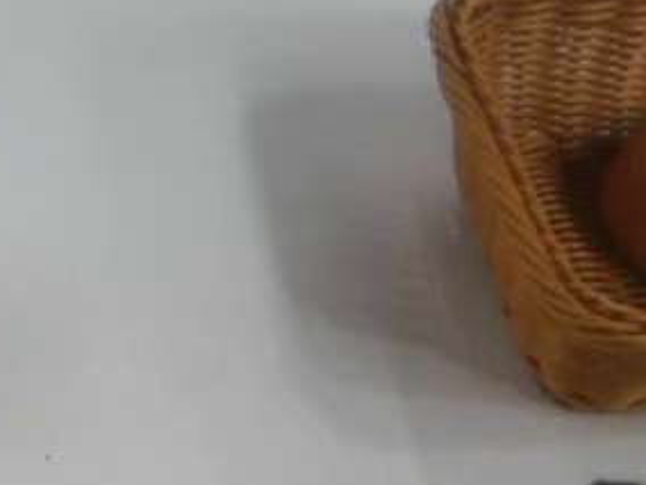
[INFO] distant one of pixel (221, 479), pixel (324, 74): pixel (324, 74)
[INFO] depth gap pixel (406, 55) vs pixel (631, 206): 8.8 centimeters
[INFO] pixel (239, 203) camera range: 51.2 centimeters
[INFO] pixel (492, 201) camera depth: 44.6 centimeters
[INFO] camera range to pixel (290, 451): 42.7 centimeters
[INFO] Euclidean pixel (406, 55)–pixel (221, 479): 26.7 centimeters
